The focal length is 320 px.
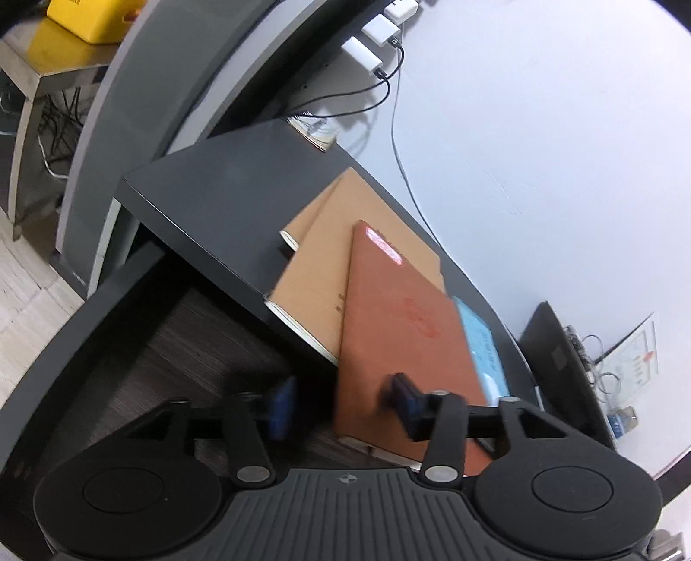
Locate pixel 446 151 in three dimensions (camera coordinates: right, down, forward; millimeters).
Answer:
(190, -296, 557)

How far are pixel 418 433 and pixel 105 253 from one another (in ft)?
0.819

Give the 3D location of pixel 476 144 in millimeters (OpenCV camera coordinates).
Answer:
(248, -310, 539)

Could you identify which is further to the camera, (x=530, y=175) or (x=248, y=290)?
(x=530, y=175)

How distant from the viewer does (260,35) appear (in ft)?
0.984

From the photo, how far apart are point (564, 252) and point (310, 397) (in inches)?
26.34

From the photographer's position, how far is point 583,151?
0.494 metres

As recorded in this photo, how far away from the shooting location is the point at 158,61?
0.298m

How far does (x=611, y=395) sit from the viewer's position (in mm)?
801

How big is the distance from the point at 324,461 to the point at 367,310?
20.6 centimetres

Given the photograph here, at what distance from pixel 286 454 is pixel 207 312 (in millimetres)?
173

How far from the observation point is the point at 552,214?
592mm

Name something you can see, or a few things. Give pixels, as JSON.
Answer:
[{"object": "orange notebook", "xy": [402, 328]}]

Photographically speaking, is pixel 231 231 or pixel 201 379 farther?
pixel 201 379

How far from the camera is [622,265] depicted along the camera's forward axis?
2.054 feet

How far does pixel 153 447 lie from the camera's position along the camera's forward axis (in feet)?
0.201

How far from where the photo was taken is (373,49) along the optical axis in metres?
0.385

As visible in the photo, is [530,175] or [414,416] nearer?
[414,416]
